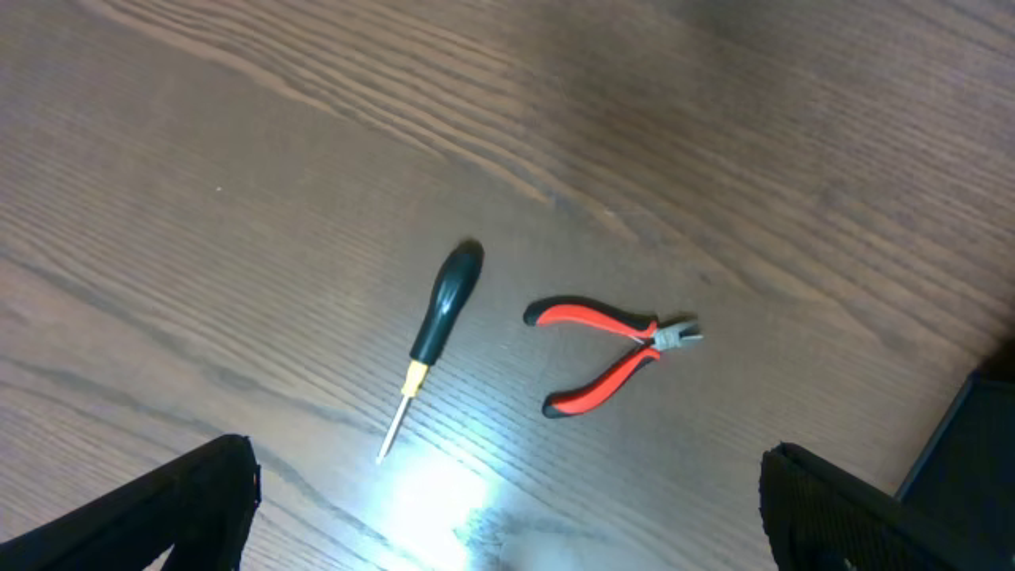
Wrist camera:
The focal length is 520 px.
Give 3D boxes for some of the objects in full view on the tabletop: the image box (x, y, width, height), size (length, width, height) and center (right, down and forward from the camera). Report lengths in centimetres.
- black screwdriver: [376, 240, 108, 223], [15.0, 2.3, 1.8], [-5.2, 4.2, 33.4] cm

